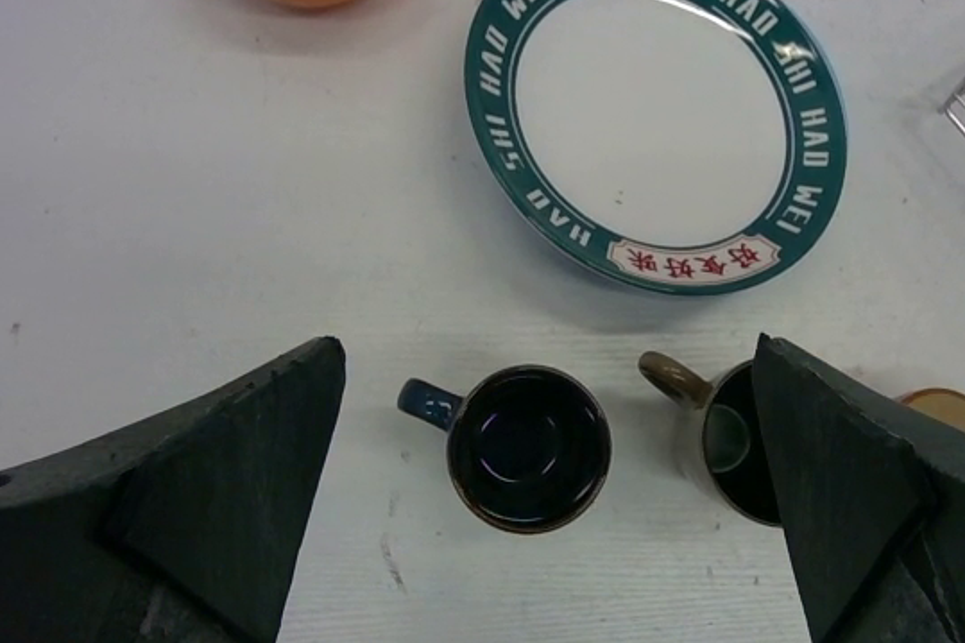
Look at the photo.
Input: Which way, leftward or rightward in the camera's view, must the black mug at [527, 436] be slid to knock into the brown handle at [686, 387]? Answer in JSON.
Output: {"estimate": "rightward"}
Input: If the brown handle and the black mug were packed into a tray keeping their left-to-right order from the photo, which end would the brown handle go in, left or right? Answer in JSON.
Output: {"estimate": "right"}
